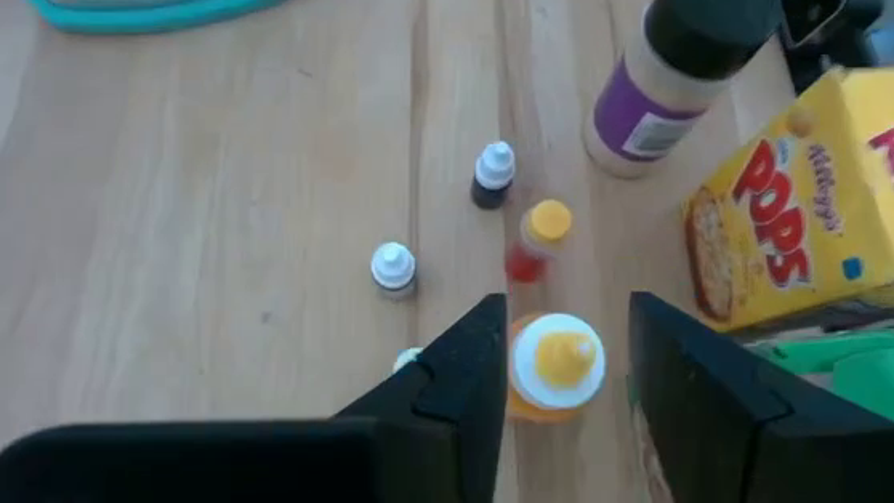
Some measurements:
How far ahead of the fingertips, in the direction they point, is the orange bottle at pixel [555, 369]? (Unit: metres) 0.022 m
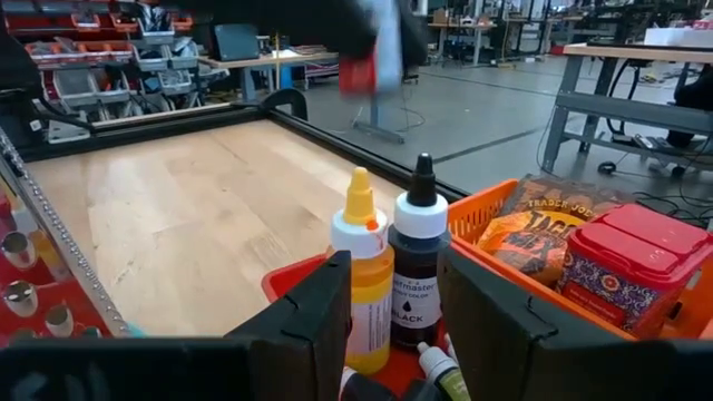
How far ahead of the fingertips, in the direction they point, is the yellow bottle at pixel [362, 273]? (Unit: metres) 0.048 m
